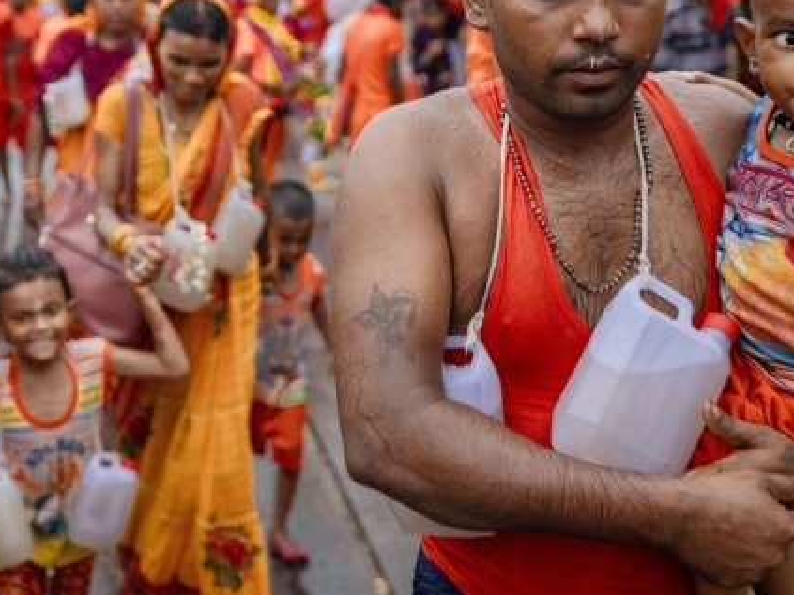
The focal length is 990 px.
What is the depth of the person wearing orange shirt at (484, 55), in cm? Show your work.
Opposite edges: (468, 25), (480, 84)
Real span ≈ 36.8 cm
Span in pixels = √((480 - 468)² + (84 - 25)²) = 60 px
Depth = focal length × real span / span in pixels = 990 × 36.8 / 60 = 607.2 cm
